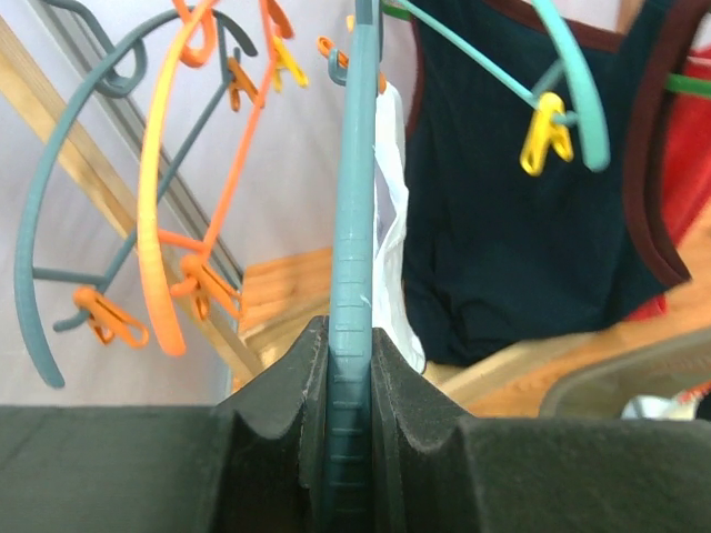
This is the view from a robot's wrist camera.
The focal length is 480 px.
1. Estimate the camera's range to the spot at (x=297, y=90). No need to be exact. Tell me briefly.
I'd say 66 cm.
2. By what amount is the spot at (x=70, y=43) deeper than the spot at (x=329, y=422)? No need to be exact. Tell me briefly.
It's 44 cm deeper.
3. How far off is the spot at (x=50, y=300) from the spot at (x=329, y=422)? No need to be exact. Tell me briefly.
~44 cm
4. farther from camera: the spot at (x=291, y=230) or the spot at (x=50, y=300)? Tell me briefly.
The spot at (x=291, y=230) is deeper.
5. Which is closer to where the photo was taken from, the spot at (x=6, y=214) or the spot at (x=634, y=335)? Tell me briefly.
The spot at (x=6, y=214).
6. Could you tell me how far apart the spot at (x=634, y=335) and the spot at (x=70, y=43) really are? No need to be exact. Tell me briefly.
~77 cm
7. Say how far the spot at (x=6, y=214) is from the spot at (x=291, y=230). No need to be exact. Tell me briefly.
That's roughly 46 cm.
